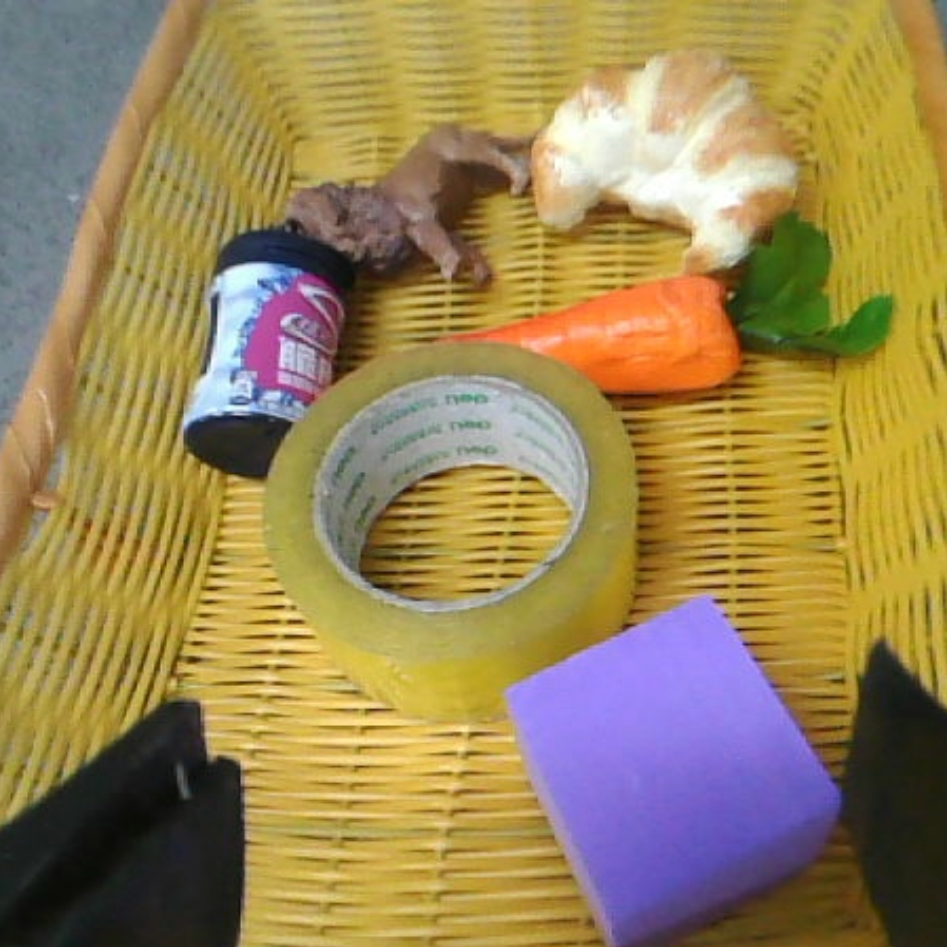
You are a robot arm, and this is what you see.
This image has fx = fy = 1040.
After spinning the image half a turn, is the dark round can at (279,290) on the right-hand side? yes
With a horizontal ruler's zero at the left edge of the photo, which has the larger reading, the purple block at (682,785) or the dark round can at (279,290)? the purple block
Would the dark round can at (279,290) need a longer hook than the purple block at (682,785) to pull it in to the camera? yes
